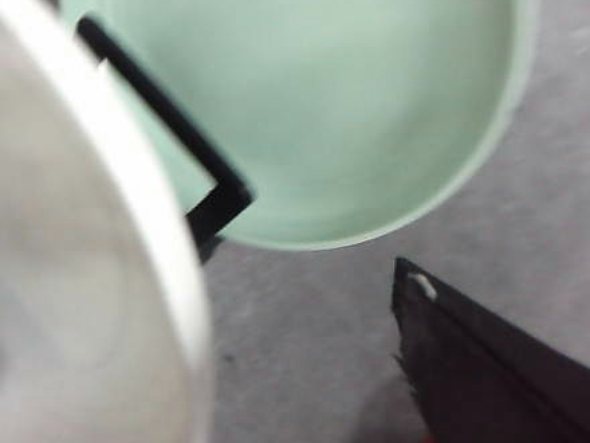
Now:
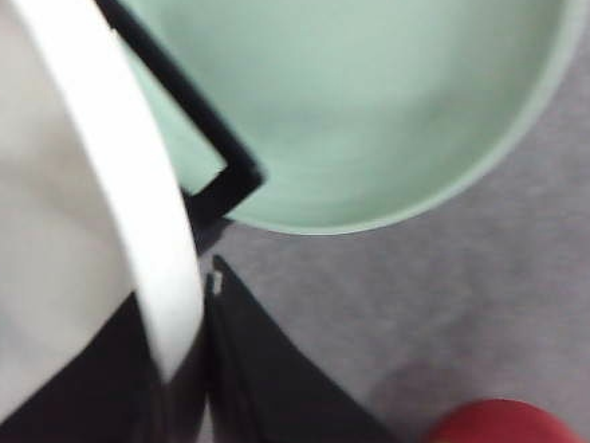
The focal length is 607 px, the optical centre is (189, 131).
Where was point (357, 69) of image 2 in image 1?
[335, 91]
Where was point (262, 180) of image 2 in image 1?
[251, 198]
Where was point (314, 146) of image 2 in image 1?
[298, 166]
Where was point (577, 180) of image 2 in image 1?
[549, 194]
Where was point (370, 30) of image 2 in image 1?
[346, 55]
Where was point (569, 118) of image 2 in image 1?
[538, 136]
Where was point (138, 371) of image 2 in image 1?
on the gripper
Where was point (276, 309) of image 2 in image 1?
[268, 326]
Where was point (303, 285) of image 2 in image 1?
[293, 302]
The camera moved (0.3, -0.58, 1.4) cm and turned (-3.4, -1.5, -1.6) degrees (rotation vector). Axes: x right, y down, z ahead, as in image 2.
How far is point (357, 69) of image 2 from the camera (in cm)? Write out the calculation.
Same point in image 1: (335, 91)
Lens distortion: small
With the camera's turn undone = (335, 91) rotated by (3.4, 1.5, 1.6) degrees = (354, 59)
Disparity in y = 59 - 69 = -10 px
Pixels from centre = 59 - 131 = -72 px
Depth = (focal length · move down - pixels from centre · move ahead) / disparity = (607 · (-0.58) - (-72) · 1.4) / (-10) = (-352.06 - (-100.8)) / (-10) = -251.26 / (-10) = 25.1 cm
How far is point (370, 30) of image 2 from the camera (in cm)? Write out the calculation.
Same point in image 1: (346, 55)
Lens distortion: small
With the camera's turn undone = (346, 55) rotated by (3.4, 1.5, 1.6) degrees = (367, 22)
Disparity in y = 22 - 30 = -8 px, too small to triangulate
Estimated depth ≈ 24.1 cm
